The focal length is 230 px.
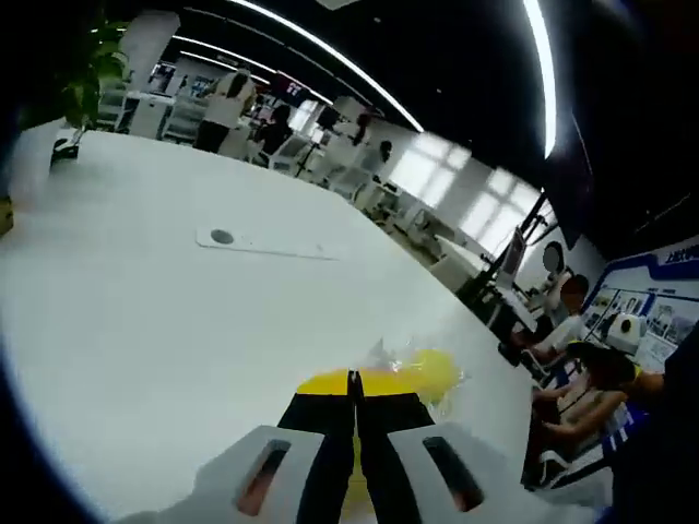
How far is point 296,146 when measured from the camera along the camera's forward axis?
8.027 ft

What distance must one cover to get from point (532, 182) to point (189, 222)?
17.166ft

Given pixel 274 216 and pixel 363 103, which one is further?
pixel 363 103

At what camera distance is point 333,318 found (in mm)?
325

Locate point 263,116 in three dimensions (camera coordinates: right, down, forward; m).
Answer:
(-1.161, -1.880, 2.383)

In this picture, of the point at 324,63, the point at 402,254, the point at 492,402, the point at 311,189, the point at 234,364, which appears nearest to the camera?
the point at 234,364

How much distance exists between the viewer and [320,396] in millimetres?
75

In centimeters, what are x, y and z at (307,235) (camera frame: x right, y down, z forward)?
(-10.5, -6.1, 51.5)

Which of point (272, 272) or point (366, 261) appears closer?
point (272, 272)

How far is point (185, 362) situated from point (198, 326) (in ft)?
0.151

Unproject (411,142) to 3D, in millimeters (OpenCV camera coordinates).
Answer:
(1448, -3036, 5183)

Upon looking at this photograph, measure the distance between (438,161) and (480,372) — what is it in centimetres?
535.4

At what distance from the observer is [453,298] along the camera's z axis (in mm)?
721

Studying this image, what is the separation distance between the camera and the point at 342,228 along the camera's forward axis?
2.286 feet

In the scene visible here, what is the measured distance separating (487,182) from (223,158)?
490.7cm

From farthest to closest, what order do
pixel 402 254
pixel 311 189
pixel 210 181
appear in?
pixel 311 189, pixel 402 254, pixel 210 181

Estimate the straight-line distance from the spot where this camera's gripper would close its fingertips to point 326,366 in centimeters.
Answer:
13.9

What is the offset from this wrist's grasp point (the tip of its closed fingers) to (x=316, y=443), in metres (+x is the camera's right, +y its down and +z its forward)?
(-0.007, -0.003, -0.078)

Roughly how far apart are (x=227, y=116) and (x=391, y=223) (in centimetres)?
368.0

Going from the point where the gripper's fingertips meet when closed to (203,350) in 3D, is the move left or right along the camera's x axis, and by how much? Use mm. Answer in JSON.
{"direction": "left", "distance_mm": 138}

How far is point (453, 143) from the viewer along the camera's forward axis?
176.00 inches

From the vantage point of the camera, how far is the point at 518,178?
3621mm

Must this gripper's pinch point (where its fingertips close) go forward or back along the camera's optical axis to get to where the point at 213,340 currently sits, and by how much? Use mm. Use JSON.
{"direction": "forward", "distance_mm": 64}

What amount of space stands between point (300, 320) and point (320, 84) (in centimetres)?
692.1

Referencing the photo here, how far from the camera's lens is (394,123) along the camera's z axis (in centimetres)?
546.5

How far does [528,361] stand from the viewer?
44.00 inches

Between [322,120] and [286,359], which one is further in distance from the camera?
[322,120]
